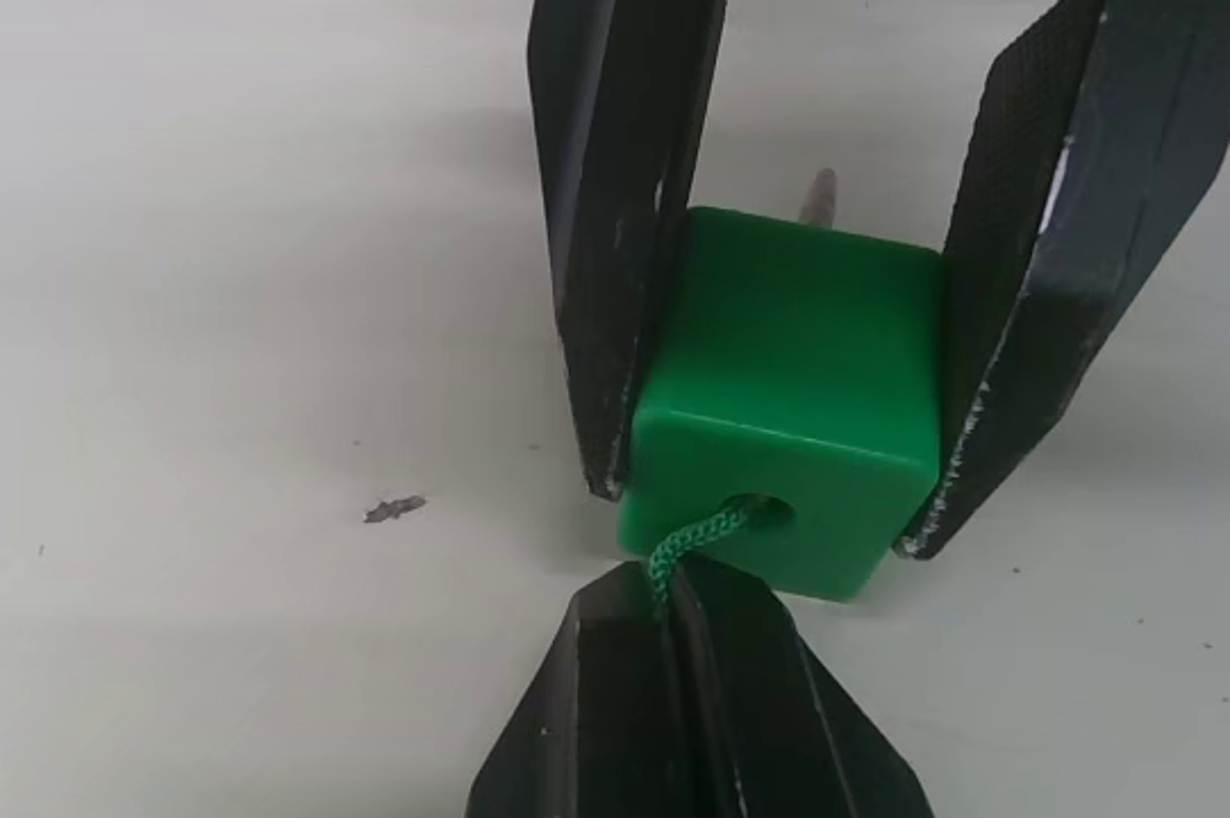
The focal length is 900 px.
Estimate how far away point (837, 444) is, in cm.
7.6
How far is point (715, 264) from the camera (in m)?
0.088
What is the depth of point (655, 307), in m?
0.081
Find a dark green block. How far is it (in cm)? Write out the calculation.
Location: (790, 405)
Edges: (645, 377), (939, 436)
Apparent size = sqrt((939 - 645)^2 + (436 - 377)^2) = 300 px
Actual size ≈ 2.6 cm
Depth = focal length * actual size / apparent size = 900 * 2.6 / 300 = 7.8 cm
